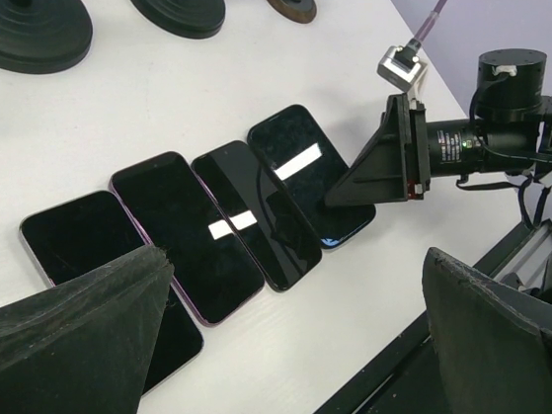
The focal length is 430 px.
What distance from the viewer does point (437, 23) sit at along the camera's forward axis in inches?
30.74

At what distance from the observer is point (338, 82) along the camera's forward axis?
1.920 ft

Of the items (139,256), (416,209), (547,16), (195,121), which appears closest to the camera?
(139,256)

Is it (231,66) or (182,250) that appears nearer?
(182,250)

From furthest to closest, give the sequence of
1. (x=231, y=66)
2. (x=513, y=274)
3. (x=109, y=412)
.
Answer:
(x=513, y=274) > (x=231, y=66) > (x=109, y=412)

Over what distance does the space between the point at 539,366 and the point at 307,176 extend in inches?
15.62

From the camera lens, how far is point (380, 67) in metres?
0.42

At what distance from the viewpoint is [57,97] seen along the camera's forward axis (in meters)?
0.37

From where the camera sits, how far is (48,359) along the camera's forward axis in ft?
0.28

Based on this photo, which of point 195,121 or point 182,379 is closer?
point 182,379

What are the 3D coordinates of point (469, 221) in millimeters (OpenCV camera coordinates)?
(286, 22, 611)

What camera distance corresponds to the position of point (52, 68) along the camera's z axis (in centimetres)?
36.9

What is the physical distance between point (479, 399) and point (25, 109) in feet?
1.22

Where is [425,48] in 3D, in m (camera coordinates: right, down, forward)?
(0.291, -0.308, 0.810)

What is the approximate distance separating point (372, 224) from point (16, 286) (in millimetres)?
352

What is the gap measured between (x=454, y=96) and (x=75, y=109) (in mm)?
674

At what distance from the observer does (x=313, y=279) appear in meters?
0.42

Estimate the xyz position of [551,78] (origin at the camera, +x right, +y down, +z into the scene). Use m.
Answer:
(0.455, -0.212, 0.668)

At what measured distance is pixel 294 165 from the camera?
45.8 centimetres

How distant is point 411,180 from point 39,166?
31.5cm

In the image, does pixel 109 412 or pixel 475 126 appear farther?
pixel 475 126

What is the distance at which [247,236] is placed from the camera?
1.282 feet

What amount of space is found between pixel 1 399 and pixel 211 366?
276 mm
